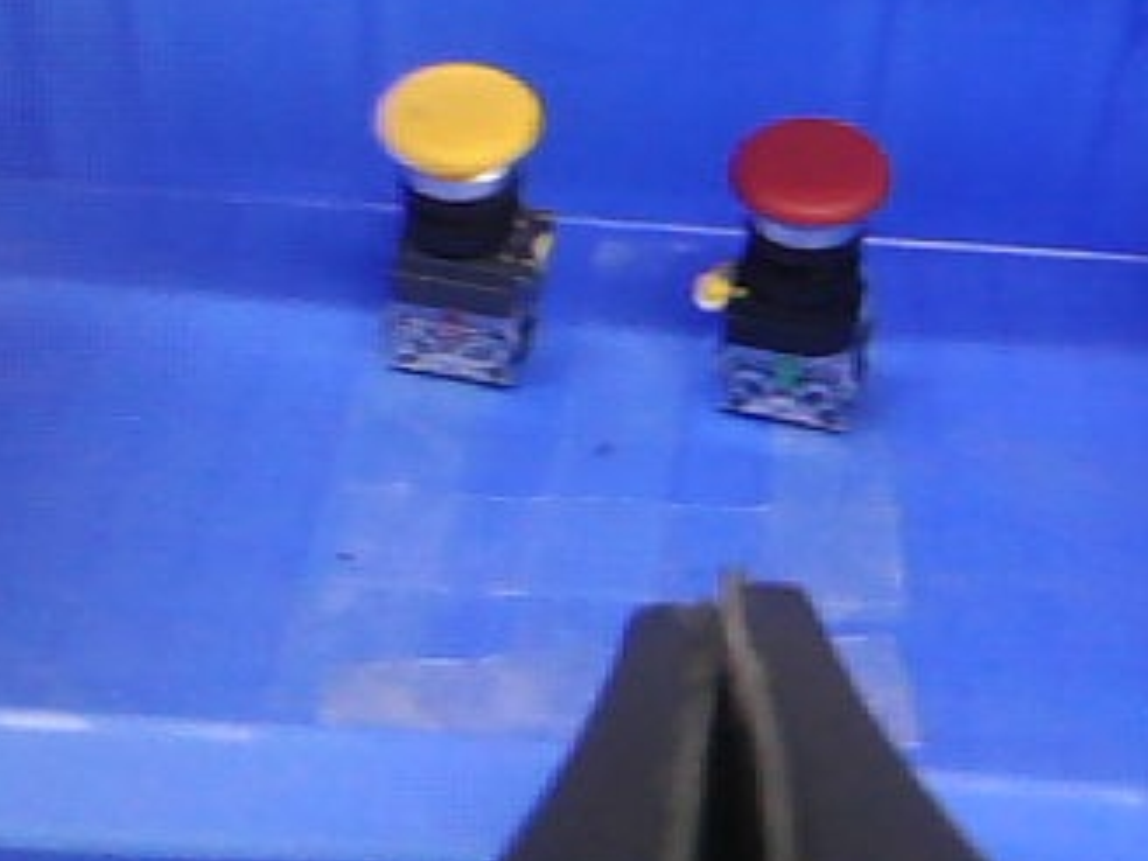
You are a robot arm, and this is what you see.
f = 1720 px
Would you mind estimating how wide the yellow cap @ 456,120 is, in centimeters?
4
